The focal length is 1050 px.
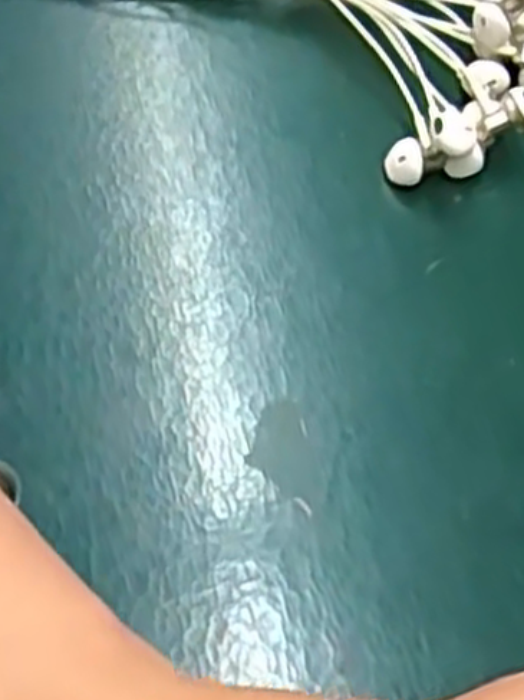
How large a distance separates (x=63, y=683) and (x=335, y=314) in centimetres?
15.7

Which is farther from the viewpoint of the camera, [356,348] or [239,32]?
[239,32]

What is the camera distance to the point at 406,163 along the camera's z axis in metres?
0.343

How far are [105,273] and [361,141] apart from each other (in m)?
0.100

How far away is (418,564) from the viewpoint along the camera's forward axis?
0.987 ft

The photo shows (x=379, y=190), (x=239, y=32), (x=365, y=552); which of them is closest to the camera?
(x=365, y=552)

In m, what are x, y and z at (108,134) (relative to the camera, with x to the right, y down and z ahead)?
(-0.053, -0.074, 0.354)

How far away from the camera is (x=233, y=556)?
0.975 feet

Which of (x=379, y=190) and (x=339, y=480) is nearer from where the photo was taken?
(x=339, y=480)

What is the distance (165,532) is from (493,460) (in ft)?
0.314

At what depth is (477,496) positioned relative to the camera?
31.0 centimetres

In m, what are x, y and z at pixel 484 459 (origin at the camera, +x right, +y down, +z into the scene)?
(0.064, 0.030, 0.314)

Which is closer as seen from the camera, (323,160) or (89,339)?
(89,339)

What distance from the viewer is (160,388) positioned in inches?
12.49

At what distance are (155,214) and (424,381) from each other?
0.101m

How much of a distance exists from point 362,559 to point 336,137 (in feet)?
0.465

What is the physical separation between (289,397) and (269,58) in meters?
0.137

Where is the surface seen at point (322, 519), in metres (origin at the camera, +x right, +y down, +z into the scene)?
(0.016, 0.045, 0.304)

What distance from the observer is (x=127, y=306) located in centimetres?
32.8

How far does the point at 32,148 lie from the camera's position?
0.351 meters

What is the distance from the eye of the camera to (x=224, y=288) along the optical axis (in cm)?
33.2

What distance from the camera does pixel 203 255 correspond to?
13.29 inches

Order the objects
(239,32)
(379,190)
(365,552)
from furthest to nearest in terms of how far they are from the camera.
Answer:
(239,32)
(379,190)
(365,552)
